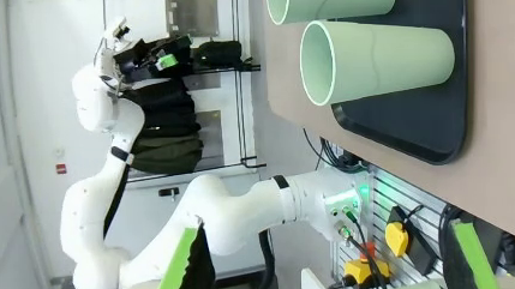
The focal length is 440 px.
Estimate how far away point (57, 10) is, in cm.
358.8
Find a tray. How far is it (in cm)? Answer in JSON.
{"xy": [419, 124], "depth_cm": 55.4}
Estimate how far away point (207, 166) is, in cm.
408.9
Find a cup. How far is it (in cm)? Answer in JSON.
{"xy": [351, 61], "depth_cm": 41.0}
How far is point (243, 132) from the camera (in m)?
4.161
